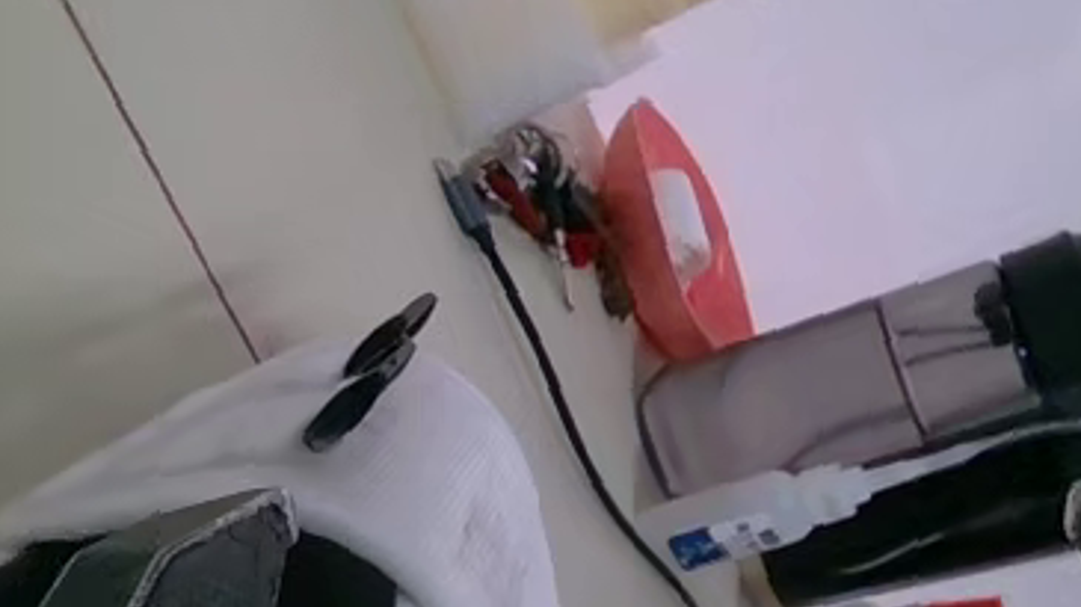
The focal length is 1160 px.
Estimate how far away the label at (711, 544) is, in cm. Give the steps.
True size: about 4.6 cm
Edges: (674, 553), (775, 529)
Size in the image = sqrt((775 - 674)^2 + (553 - 529)^2) = 104 px
Distance = focal length * true size / size in the image = 1160 * 4.6 / 104 = 51.3 cm
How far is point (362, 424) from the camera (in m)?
0.174
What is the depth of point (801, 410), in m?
0.508
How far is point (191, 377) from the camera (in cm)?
23.0
